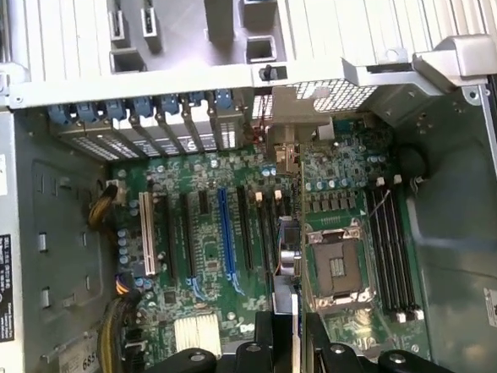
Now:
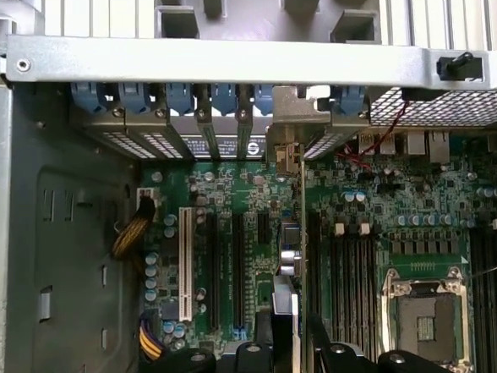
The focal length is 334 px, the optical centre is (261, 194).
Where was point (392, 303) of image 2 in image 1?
[309, 250]
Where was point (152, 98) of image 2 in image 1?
[100, 112]
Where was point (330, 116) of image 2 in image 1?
[215, 111]
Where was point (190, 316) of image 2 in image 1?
[154, 271]
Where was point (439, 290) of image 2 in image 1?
[344, 237]
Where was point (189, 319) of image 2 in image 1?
[153, 273]
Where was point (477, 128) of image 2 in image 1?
[351, 111]
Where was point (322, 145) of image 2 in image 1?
[228, 134]
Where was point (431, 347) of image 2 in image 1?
[343, 280]
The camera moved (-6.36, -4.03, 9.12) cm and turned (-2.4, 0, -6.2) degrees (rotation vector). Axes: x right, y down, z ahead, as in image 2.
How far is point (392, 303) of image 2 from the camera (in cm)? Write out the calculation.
Same point in image 1: (309, 250)
Lens distortion: small
Corrected for the turn = (309, 250) rotated by (2.4, 0, 6.2) degrees = (303, 241)
Parallax in x = 303 - 392 = -89 px
Pixels from centre = 303 - 261 = 42 px
Depth = (focal length * move right - pixels from centre * move ahead) / parallax = (334 * (-6.36) - 42 * 9.12) / (-89) = (-2124.24 - 383.04) / (-89) = -2507.28 / (-89) = 28.2 cm
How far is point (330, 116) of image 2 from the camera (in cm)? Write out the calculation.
Same point in image 1: (215, 111)
Lens distortion: small
Corrected for the turn = (215, 111) rotated by (2.4, 0, 6.2) degrees = (225, 91)
Parallax in x = 225 - 330 = -105 px
Pixels from centre = 225 - 261 = -36 px
Depth = (focal length * move right - pixels from centre * move ahead) / parallax = (334 * (-6.36) - (-36) * 9.12) / (-105) = (-2124.24 - (-328.32)) / (-105) = -1795.92 / (-105) = 17.1 cm
